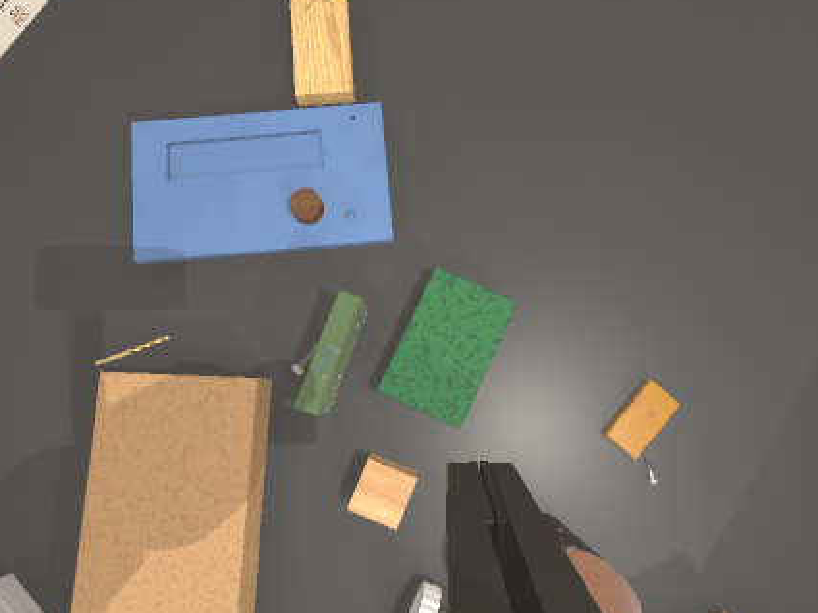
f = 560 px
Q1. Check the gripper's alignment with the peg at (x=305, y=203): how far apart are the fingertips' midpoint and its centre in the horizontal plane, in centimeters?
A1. 20cm

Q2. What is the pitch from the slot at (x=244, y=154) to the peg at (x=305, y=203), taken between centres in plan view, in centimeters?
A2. 7cm

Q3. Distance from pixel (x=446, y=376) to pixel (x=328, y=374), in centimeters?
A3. 9cm

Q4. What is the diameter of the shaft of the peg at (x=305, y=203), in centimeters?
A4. 3cm

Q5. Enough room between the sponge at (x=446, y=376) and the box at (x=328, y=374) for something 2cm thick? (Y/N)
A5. Y

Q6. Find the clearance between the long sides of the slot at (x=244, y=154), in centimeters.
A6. 3cm

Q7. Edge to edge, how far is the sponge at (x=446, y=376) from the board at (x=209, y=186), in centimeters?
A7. 5cm

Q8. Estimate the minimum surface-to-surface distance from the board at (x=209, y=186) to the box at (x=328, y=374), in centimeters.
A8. 5cm

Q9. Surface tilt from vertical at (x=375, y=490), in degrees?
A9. 90 deg

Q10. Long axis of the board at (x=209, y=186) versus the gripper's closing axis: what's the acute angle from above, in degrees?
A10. 5 deg

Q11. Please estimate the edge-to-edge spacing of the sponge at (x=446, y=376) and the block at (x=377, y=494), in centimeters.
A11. 5cm

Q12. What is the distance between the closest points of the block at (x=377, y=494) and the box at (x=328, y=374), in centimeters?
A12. 5cm

